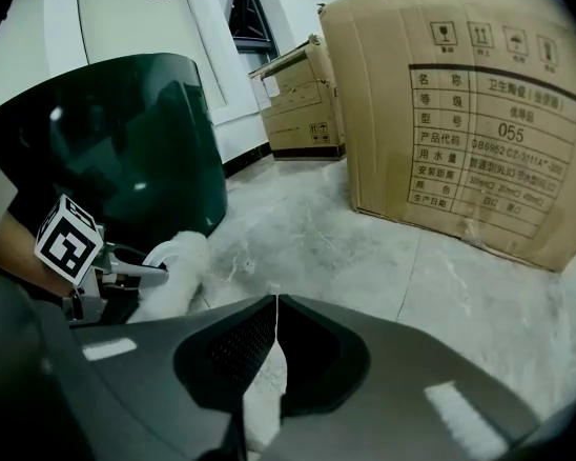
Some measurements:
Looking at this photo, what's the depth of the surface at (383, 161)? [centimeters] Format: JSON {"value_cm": 25.9}
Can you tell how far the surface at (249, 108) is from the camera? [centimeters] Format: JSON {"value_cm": 88.4}
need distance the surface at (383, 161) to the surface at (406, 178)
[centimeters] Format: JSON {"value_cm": 5.3}
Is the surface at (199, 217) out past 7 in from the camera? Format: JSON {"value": true}
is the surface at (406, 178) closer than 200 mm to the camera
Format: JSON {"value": false}
